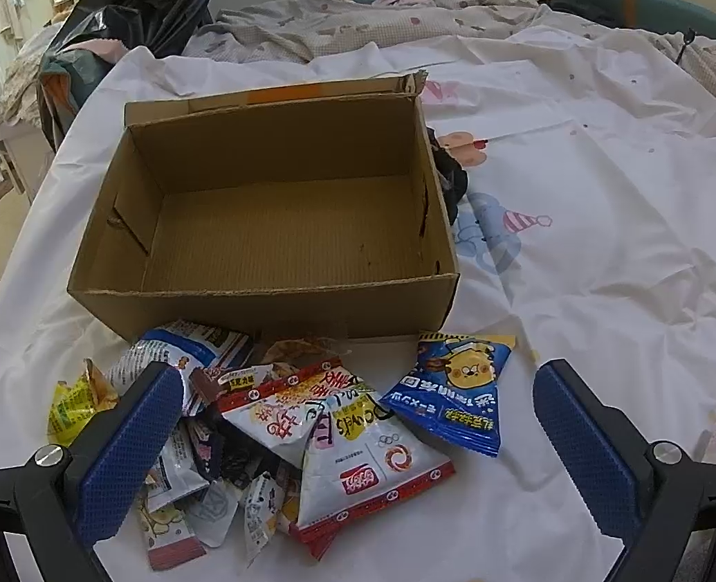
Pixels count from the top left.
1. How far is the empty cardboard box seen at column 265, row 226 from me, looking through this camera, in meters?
0.405 meters
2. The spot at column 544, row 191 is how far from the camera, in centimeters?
42.6 centimeters
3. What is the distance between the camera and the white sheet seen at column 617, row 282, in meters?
0.331 meters
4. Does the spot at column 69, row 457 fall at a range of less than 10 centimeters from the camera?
yes
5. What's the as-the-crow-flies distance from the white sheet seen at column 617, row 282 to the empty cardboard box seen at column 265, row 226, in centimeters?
33.5 centimeters
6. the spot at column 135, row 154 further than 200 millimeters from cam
yes
